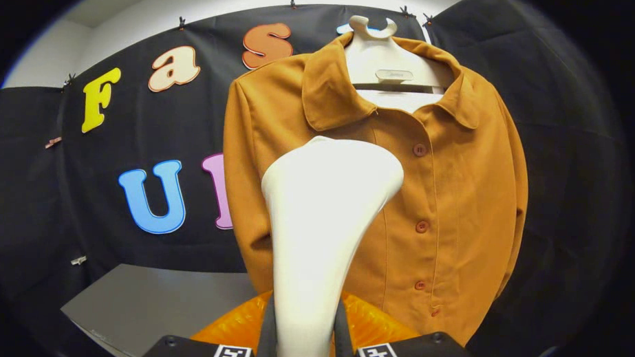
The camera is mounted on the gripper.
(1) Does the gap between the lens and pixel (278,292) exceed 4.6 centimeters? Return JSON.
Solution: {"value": true}
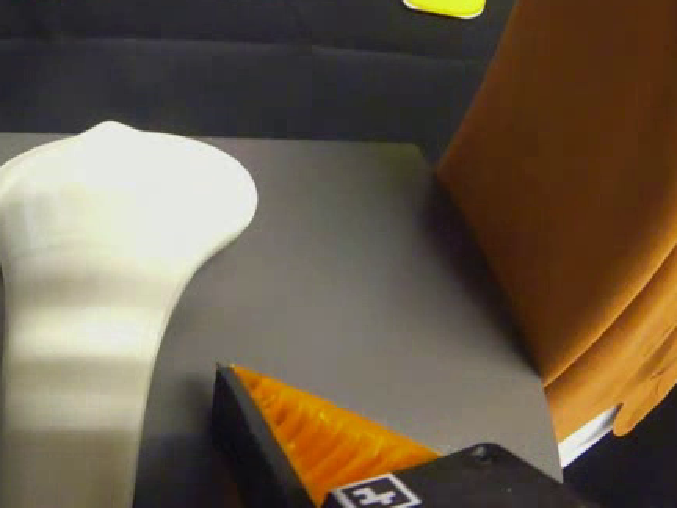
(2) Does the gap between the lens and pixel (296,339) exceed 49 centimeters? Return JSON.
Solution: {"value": false}
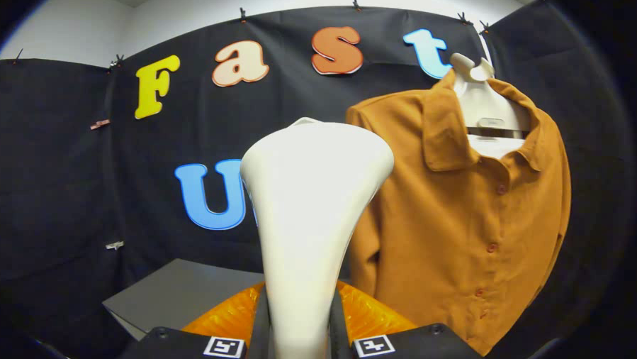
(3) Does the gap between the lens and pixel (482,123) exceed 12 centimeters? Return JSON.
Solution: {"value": true}
